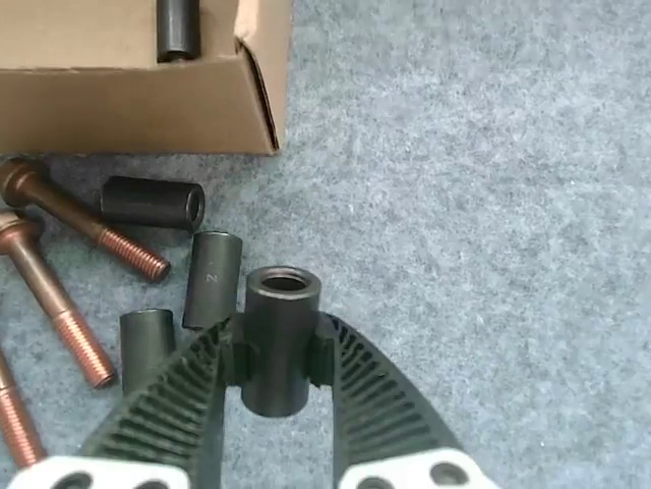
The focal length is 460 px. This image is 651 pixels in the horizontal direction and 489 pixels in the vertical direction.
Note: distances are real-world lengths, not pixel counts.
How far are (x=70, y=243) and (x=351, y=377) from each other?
0.138m

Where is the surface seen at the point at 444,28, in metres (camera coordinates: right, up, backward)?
(0.049, 0.095, -0.203)

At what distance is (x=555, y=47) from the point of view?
19.8 cm

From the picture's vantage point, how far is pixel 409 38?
202mm

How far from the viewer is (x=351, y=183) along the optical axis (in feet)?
0.604

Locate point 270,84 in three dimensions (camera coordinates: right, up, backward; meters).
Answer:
(-0.021, 0.053, -0.153)

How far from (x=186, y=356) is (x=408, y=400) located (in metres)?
0.050

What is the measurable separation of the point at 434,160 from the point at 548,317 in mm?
73

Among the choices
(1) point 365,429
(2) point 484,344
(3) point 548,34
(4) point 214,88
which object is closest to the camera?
(1) point 365,429

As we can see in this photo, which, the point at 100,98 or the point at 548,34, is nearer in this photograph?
the point at 100,98

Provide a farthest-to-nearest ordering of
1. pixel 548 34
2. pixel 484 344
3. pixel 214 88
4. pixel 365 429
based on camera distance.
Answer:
pixel 548 34
pixel 484 344
pixel 214 88
pixel 365 429

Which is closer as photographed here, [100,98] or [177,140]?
[100,98]

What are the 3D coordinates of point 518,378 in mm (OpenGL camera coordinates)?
(65, -47, -162)

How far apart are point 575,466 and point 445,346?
56 mm

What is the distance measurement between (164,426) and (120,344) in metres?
0.096

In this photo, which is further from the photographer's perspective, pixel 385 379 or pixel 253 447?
pixel 253 447

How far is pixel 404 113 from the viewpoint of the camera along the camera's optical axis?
19.2cm

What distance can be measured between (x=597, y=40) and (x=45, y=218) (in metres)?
0.242

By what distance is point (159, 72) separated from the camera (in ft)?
0.432

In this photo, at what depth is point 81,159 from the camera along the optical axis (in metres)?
0.190

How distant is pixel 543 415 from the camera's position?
158 mm

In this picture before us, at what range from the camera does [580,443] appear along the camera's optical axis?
0.155 m

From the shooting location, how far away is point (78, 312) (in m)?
0.168
